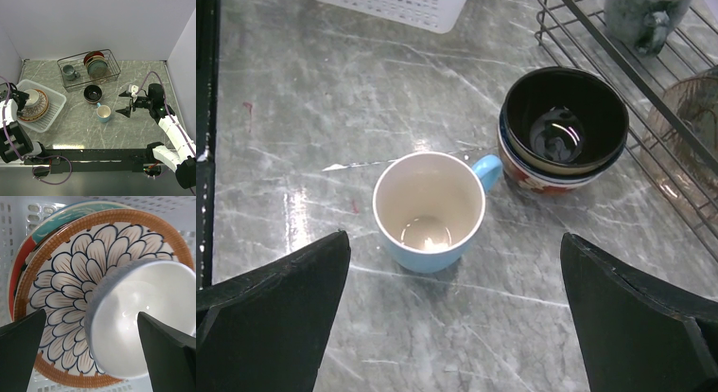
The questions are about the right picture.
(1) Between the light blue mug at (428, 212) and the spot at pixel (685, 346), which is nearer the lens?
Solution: The spot at pixel (685, 346).
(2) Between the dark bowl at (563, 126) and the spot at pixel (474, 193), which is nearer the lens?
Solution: The spot at pixel (474, 193).
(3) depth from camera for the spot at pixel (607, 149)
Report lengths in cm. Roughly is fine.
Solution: Approx. 33 centimetres.
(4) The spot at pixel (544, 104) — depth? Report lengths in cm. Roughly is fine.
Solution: Approx. 37 centimetres.
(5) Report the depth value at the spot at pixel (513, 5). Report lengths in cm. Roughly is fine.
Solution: Approx. 53 centimetres.
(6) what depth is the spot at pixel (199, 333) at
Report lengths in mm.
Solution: Approx. 69 millimetres.
